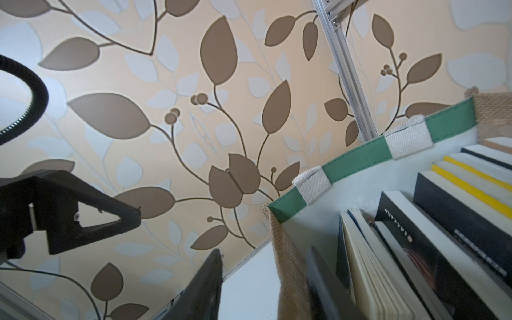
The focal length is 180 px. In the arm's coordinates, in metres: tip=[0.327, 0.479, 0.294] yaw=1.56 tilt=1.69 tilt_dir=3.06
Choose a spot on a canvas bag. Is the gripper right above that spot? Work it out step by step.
Canvas bag: pixel (383, 164)
Where the gripper would land: (279, 284)
Error right in the image ≈ 0.121 m
Error up in the image ≈ 0.118 m
Image right, in the arm's axes = (cos(yaw), sin(yaw)) = (cos(1.56), sin(1.56)) = (0.011, 1.000)
Image up, in the arm's axes = (-sin(yaw), cos(yaw)) = (-1.000, 0.011)
Move = error right × image right + error up × image up = 0.121 × (0.011, 1.000) + 0.118 × (-1.000, 0.011) = (-0.117, 0.122) m
Target = tip + move = (0.327, 0.479) + (-0.117, 0.122) = (0.210, 0.601) m
Length of the move = √((-0.117)² + 0.122²) = 0.169 m
Lined up (within 0.02 m)? 0.169 ≥ 0.02, so no
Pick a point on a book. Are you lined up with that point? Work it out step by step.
Book: pixel (472, 297)
Where the gripper would land: (279, 284)
Error right in the image ≈ 0.097 m
Error up in the image ≈ 0.010 m (measured parallel to the ground, though from here the point appears below the landing spot)
Image right, in the arm's axes = (cos(yaw), sin(yaw)) = (cos(1.56), sin(1.56)) = (0.011, 1.000)
Image up, in the arm's axes = (-sin(yaw), cos(yaw)) = (-1.000, 0.011)
Move = error right × image right + error up × image up = 0.097 × (0.011, 1.000) + 0.010 × (-1.000, 0.011) = (-0.009, 0.097) m
Target = tip + move = (0.327, 0.479) + (-0.009, 0.097) = (0.318, 0.576) m
Length of the move = √((-0.009)² + 0.097²) = 0.097 m
Lined up (within 0.02 m)? 0.097 ≥ 0.02, so no
